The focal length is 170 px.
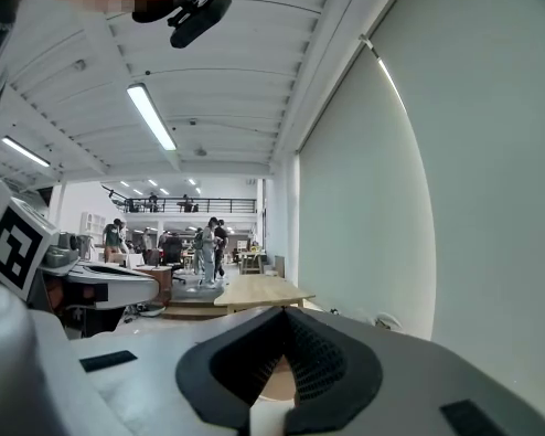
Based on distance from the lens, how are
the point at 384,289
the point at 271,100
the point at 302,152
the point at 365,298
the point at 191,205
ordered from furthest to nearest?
the point at 191,205
the point at 302,152
the point at 271,100
the point at 365,298
the point at 384,289

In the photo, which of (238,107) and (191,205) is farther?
(191,205)

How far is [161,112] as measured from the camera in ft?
5.89

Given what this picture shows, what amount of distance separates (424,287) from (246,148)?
119.06 inches

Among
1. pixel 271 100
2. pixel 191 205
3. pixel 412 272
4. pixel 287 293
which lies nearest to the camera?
pixel 412 272

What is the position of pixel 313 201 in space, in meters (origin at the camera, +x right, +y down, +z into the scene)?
(0.467, -0.190, 1.844)

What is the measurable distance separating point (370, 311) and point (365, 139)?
1152 millimetres

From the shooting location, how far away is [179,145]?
2.59 metres

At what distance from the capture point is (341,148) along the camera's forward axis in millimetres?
1273

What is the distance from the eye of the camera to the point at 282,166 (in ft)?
8.49

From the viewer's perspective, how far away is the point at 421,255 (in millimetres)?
590

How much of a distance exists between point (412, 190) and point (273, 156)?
267.5cm

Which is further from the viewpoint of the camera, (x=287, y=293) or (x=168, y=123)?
(x=168, y=123)

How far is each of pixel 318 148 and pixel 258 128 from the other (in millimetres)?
1114

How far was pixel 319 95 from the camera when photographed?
140.3cm

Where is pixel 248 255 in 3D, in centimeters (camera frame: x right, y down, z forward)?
(-53.9, 84.2, 367.8)

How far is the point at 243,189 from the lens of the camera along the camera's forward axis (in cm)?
464.7

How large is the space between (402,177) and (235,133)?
7.828 ft

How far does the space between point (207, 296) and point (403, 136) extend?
3496 millimetres

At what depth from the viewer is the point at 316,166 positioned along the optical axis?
1778mm

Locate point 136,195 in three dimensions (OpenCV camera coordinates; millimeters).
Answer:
(-4166, -700, 4334)

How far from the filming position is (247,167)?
337.4 cm

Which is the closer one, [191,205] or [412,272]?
[412,272]
